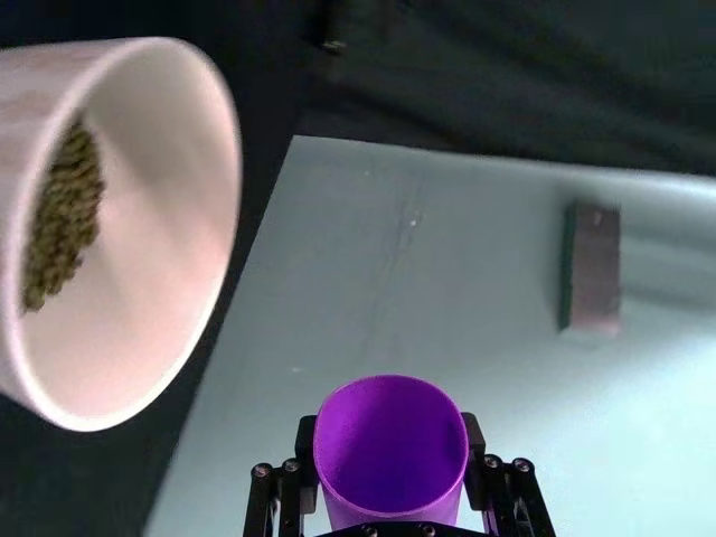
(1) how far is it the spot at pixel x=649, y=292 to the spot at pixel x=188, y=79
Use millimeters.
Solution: 886
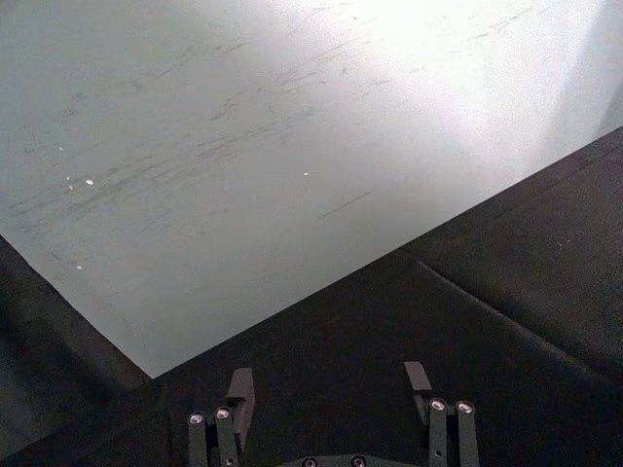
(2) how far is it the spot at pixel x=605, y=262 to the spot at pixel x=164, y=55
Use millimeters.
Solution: 594
